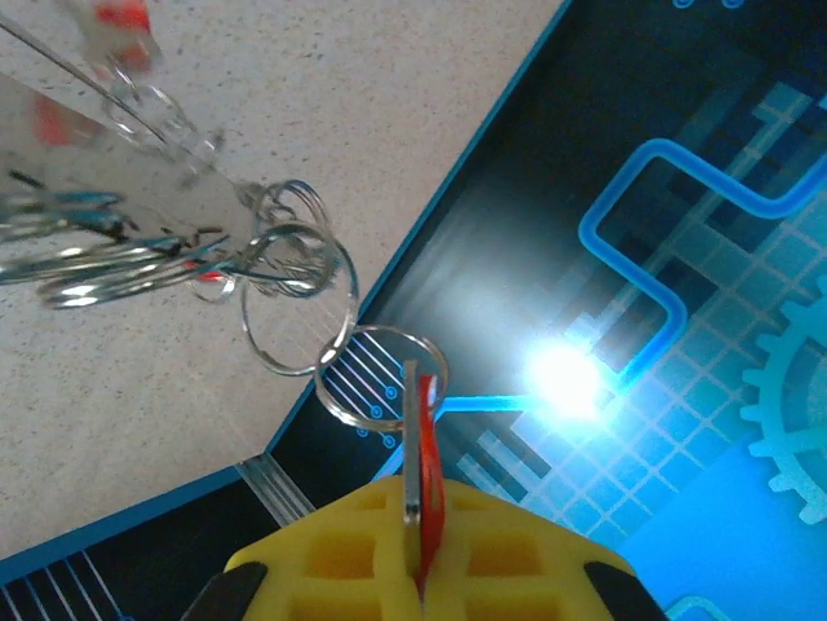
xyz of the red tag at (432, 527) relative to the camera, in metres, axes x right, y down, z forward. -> 0.002, 0.028, 0.068
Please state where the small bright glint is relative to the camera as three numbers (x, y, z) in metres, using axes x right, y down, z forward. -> 0.167, 0.068, 0.569
